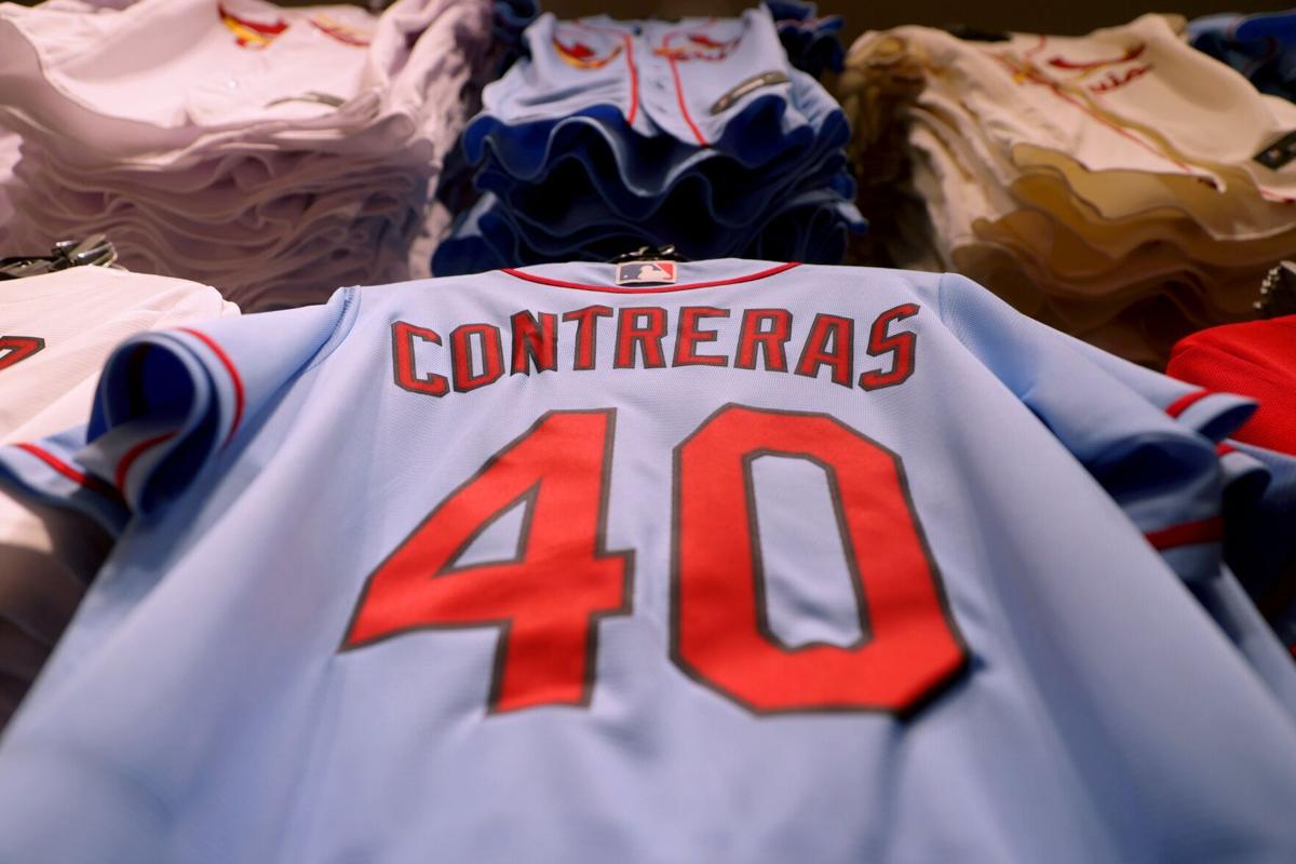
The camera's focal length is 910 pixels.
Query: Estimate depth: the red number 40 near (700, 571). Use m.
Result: About 0.423 m from the camera.
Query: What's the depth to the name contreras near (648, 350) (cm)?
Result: Looks like 53.7 cm.
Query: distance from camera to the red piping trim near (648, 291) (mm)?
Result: Its depth is about 572 mm.
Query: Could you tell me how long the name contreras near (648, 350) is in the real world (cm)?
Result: I'd guess 30.7 cm.
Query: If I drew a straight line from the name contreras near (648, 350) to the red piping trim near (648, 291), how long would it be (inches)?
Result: Just about 2.1 in.
